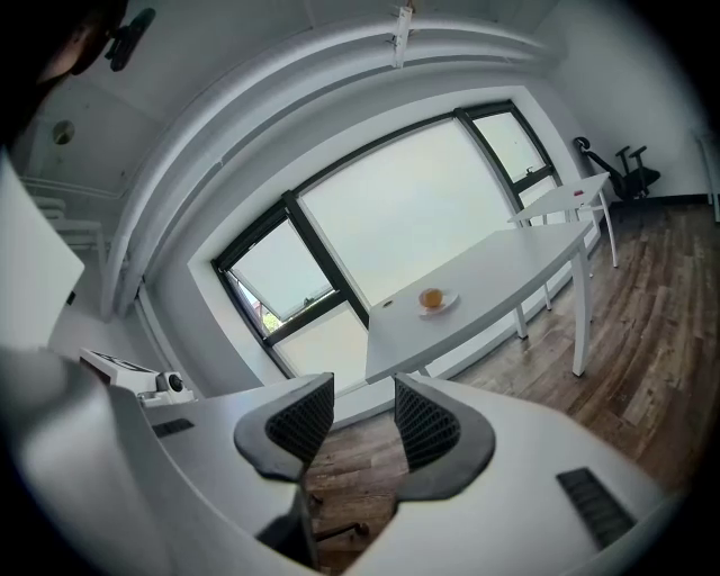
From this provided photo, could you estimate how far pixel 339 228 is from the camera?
4.033 ft

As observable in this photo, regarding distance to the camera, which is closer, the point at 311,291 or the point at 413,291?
the point at 413,291

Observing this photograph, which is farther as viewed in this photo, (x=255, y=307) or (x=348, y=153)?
(x=255, y=307)

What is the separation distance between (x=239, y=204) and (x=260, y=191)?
0.519ft

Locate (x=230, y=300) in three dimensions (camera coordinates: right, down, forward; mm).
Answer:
(-1114, 119, 1226)

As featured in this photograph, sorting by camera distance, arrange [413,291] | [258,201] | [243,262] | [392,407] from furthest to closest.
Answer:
1. [243,262]
2. [392,407]
3. [258,201]
4. [413,291]

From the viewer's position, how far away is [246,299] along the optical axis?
4.447 feet

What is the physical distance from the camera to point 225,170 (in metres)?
0.78

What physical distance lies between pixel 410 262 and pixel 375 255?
10.68 inches

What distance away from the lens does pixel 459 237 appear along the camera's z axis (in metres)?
1.22

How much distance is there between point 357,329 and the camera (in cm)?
134.4

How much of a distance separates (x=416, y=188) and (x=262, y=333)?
1733mm

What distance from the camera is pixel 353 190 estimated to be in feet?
3.88

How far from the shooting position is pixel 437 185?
1.16 m

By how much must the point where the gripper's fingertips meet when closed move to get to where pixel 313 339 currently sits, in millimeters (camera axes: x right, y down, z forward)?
(-403, 389, 1265)

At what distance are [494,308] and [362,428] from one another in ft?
4.08

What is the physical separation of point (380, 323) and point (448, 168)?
1.36 m

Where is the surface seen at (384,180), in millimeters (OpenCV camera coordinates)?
(170, -811, 1169)

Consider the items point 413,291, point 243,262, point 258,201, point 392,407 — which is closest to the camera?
point 413,291

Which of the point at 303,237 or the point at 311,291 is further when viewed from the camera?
the point at 311,291

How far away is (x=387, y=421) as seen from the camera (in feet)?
3.27

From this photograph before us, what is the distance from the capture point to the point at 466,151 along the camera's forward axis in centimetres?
110.0

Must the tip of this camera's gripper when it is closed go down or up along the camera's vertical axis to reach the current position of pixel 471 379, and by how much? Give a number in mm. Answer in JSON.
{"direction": "down", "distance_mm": 554}

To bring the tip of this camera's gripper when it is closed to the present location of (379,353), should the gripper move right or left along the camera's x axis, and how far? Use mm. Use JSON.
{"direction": "right", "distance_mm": 58}

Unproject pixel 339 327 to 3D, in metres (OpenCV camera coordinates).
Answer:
(-0.184, 0.333, 1.348)

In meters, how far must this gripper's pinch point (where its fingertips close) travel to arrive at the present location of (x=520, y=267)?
0.57

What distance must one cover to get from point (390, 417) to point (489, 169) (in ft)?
7.07
